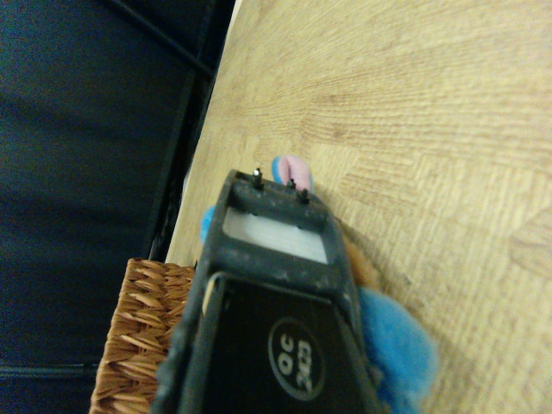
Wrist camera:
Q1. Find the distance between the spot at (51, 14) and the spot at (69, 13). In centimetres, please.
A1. 2.9 centimetres or so.

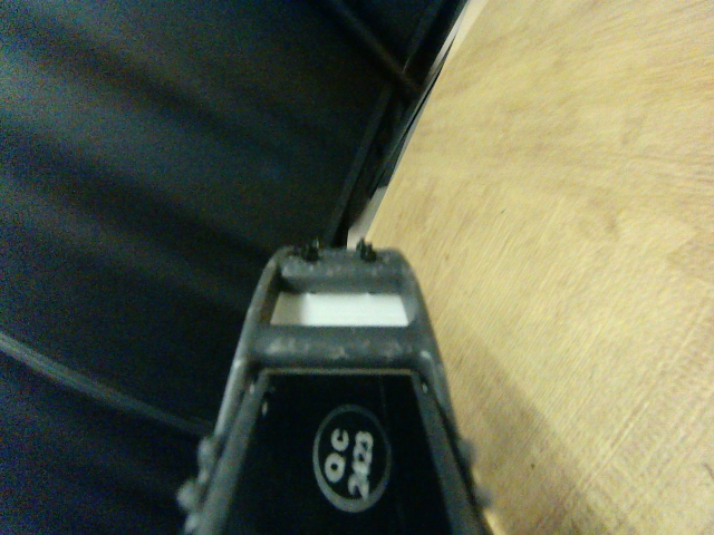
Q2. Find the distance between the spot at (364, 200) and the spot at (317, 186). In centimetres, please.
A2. 7.8 centimetres or so.

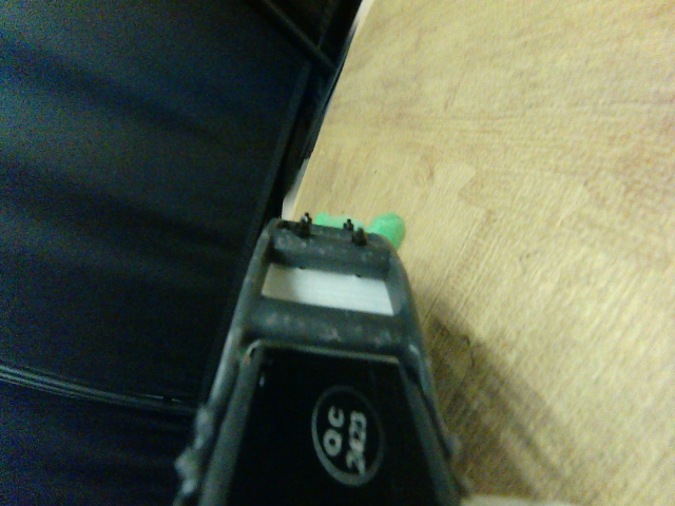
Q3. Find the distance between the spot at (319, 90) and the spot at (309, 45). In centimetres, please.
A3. 6.6 centimetres or so.

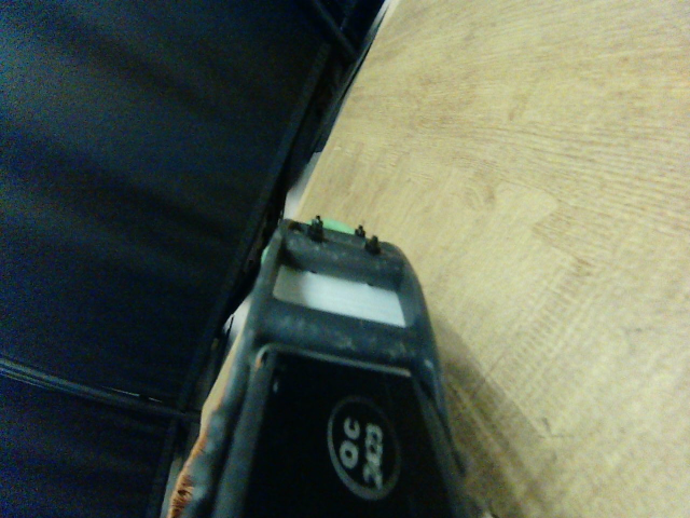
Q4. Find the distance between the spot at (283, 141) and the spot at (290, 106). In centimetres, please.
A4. 5.3 centimetres or so.

